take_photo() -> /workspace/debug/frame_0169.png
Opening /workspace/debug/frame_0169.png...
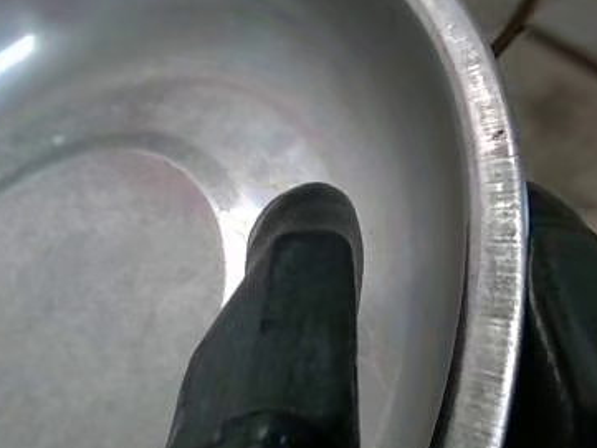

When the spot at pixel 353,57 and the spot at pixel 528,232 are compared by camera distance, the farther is the spot at pixel 353,57.
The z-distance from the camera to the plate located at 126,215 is 15.1 cm.
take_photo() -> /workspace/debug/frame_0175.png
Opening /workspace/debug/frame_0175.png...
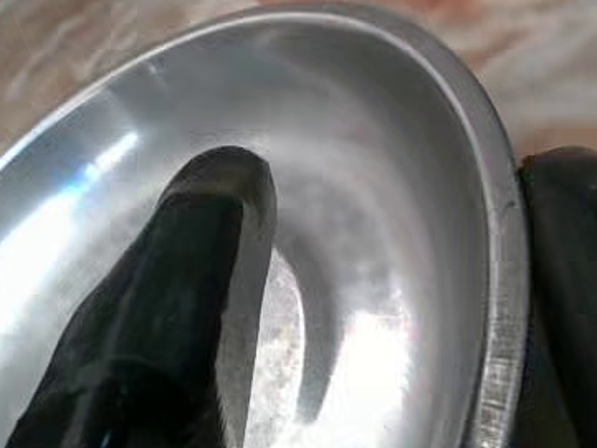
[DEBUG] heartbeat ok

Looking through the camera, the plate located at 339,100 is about 15.5 cm away.
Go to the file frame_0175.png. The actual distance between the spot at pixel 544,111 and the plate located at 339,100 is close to 4.9 cm.
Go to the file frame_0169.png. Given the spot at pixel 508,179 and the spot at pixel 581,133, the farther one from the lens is the spot at pixel 581,133.
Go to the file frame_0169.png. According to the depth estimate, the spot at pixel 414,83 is 11.0 cm from the camera.
